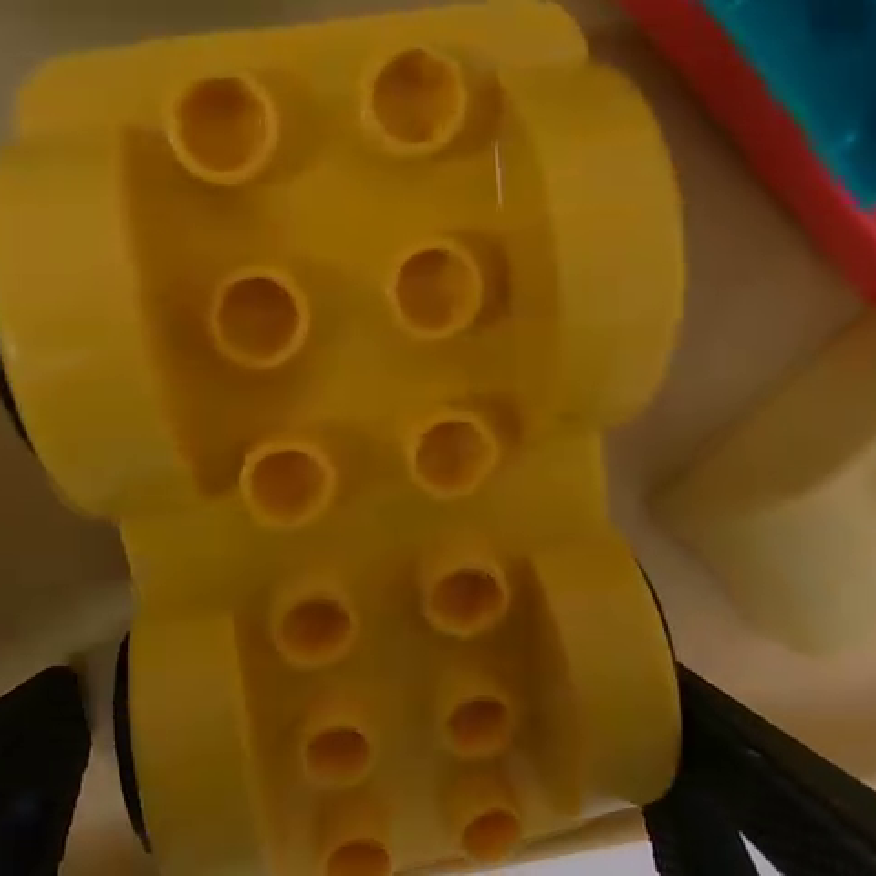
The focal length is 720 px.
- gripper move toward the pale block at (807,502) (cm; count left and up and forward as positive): -5.5, 2.8, 0.4
